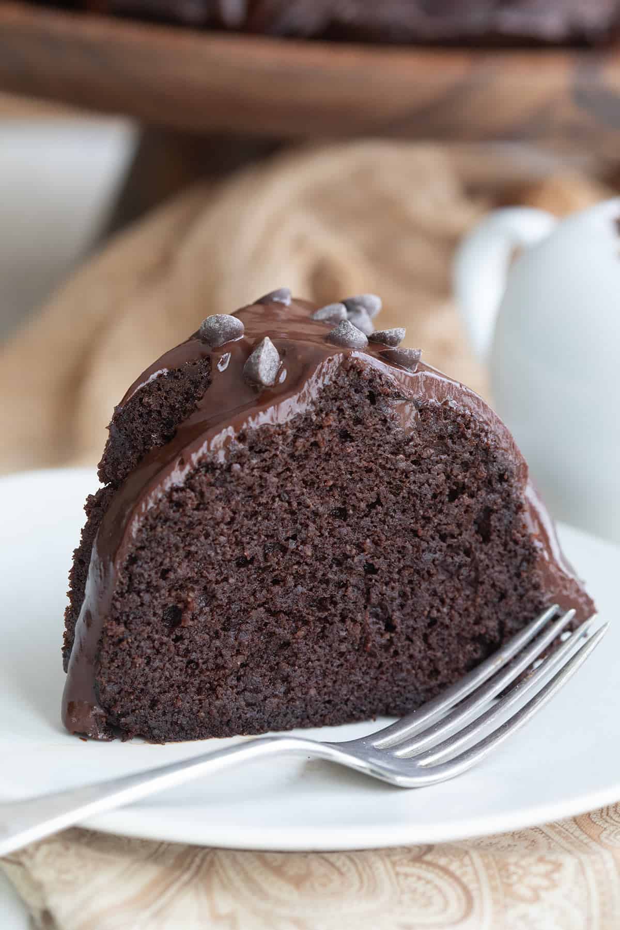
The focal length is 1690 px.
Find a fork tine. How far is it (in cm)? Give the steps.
Position in the image: (516, 718)
Opposite edges: (420, 785), (608, 627)
Size in the image = √((608 − 420)² + (785 − 627)²) = 246 px
True size ≈ 4.5 cm
Depth = focal length × true size ÷ size in the image = 1690 × 4.5 ÷ 246 = 30.9 cm
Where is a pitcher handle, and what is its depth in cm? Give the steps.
Position in the image: (492, 266)
Opposite edges: (469, 338), (520, 206)
Size in the image = √((520 − 469)² + (338 − 206)²) = 142 px
True size ≈ 3.9 cm
Depth = focal length × true size ÷ size in the image = 1690 × 3.9 ÷ 142 = 46.4 cm
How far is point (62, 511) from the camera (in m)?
0.373
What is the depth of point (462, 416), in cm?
32.4
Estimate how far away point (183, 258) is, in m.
0.525
